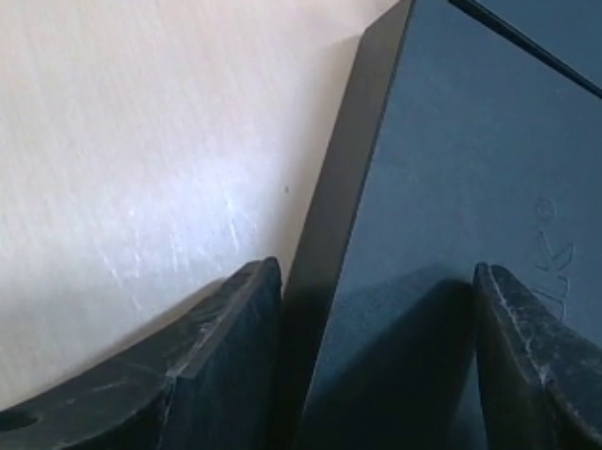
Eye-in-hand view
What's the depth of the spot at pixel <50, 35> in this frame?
15.1 centimeters
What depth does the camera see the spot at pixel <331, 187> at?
15.6 centimeters
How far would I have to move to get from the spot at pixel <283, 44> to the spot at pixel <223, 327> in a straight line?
8.4 centimeters
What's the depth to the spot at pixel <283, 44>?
17.1 centimeters
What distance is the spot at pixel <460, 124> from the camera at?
15.3 centimeters
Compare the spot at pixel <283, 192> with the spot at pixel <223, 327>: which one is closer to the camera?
the spot at pixel <223, 327>
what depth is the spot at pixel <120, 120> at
15.3 centimeters
